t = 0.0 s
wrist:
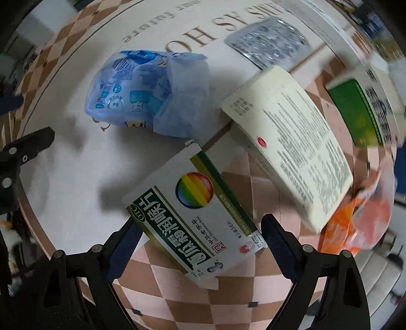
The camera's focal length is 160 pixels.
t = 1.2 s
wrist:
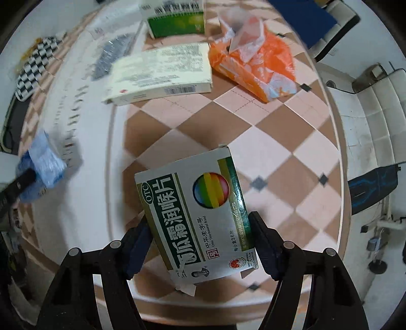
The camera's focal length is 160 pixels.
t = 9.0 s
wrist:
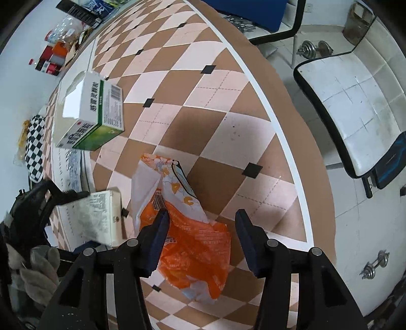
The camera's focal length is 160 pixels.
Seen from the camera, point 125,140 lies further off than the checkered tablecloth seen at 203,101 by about 3.6 cm.
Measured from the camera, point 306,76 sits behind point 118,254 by 30.1 cm.
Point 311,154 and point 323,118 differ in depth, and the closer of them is point 311,154.
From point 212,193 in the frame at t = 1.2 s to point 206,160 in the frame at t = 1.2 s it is 1.9 cm.
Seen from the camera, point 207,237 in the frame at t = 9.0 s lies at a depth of 11.9 cm.
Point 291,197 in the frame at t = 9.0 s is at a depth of 12.5 cm.
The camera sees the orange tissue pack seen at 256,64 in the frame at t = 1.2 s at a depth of 11.3 cm.
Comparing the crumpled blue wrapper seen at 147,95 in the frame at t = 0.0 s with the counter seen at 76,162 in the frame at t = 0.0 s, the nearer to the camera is the crumpled blue wrapper.
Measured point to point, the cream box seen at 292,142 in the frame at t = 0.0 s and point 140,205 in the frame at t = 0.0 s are 11.0 cm apart.
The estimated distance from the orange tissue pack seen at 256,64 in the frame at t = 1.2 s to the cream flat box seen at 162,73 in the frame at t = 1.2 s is 8.9 cm.
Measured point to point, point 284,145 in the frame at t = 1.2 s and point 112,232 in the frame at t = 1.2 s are 18.7 cm apart.
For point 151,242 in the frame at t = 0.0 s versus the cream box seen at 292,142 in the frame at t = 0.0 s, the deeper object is point 151,242 in the frame at t = 0.0 s.
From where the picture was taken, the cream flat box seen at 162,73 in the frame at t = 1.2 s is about 12.3 cm away.
